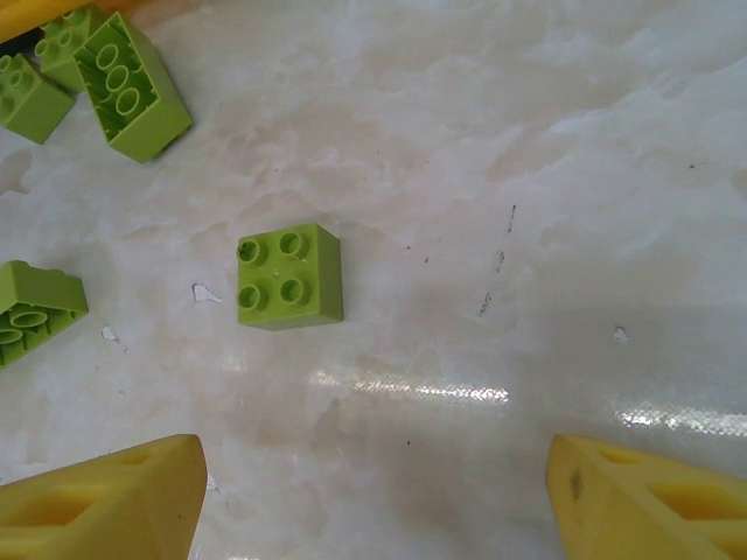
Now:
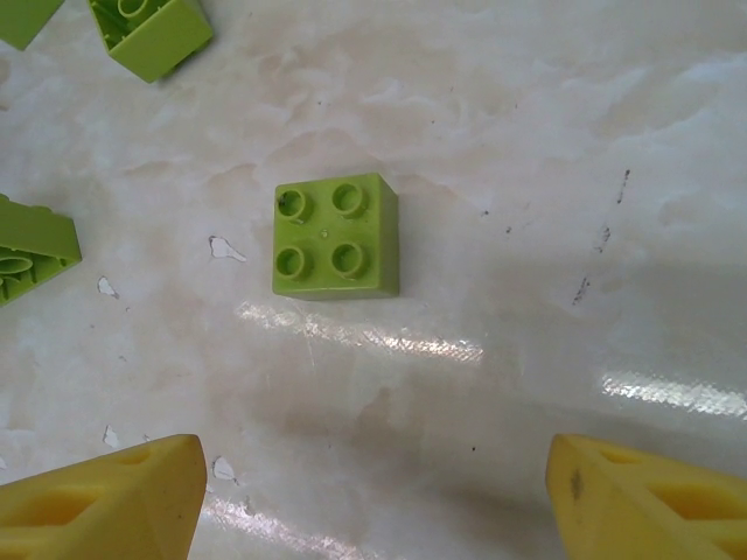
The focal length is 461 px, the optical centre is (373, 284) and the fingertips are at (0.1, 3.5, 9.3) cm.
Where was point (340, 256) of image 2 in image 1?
[289, 290]
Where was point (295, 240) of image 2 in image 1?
[253, 280]
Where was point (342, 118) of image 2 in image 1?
[294, 181]
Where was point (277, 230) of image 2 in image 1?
[239, 273]
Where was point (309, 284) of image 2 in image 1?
[265, 314]
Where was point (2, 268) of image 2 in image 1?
[22, 323]
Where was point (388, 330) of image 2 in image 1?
[336, 350]
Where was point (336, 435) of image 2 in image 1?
[298, 442]
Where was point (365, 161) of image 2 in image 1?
[314, 213]
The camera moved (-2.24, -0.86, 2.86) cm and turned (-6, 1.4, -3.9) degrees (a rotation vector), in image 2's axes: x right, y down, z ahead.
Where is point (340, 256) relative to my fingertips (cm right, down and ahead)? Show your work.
In image 1: (289, 290)
Lens distortion: small
Corrected for the turn = (289, 290) rotated by (6, -1.4, 3.9) degrees = (278, 235)
Parallax in x = 278 - 340 = -62 px
Pixels from centre = 278 - 373 = -95 px
Depth = (focal length * move right - pixels from centre * move ahead) / parallax = (461 * (-2.24) - (-95) * 2.86) / (-62) = (-1032.64 - (-271.7)) / (-62) = -760.94 / (-62) = 12.3 cm
Right of the camera = (x - centre x) * depth / focal length = (340 - 373) * 12.3 / 461 = -0.9 cm
Down from the camera = (y - centre y) * depth / focal length = (256 - 284) * 12.3 / 461 = -0.7 cm
From the fingertips = (right, down, depth) - fingertips = (-0.9, -0.7, 12.3) - (0.1, 3.5, 9.3) = (-1.0, -4.2, 3.0) cm
Would the fingertips close on that exact spot? no
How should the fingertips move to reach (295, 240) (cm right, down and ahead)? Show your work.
In image 1: (253, 280)
Lens distortion: small
Corrected for the turn = (253, 280) rotated by (6, -1.4, 3.9) degrees = (242, 223)
Parallax in x = 242 - 295 = -53 px
Pixels from centre = 242 - 373 = -131 px
Depth = (focal length * move right - pixels from centre * move ahead) / parallax = (461 * (-2.24) - (-131) * 2.86) / (-53) = (-1032.64 - (-374.66)) / (-53) = -657.98 / (-53) = 12.4 cm
Right of the camera = (x - centre x) * depth / focal length = (295 - 373) * 12.4 / 461 = -2.1 cm
Down from the camera = (y - centre y) * depth / focal length = (240 - 284) * 12.4 / 461 = -1.2 cm
From the fingertips = (right, down, depth) - fingertips = (-2.1, -1.2, 12.4) - (0.1, 3.5, 9.3) = (-2.2, -4.7, 3.1) cm
Would the fingertips close on that exact spot? no
